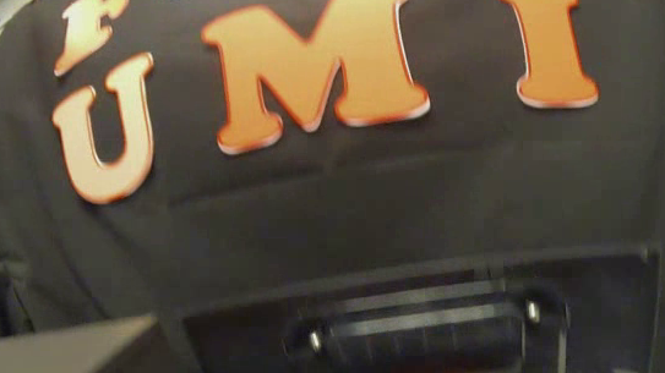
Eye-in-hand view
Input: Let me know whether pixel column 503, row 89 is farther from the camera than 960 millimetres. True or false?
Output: false
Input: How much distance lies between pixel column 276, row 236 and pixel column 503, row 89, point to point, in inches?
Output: roughly 19.9 inches
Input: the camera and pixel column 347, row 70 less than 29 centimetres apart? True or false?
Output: false
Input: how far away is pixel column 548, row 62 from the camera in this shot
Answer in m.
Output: roughly 0.610 metres
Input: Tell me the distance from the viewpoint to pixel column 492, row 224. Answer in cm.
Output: roughly 65.3 centimetres
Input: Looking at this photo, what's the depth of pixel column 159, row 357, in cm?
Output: roughly 30.4 centimetres
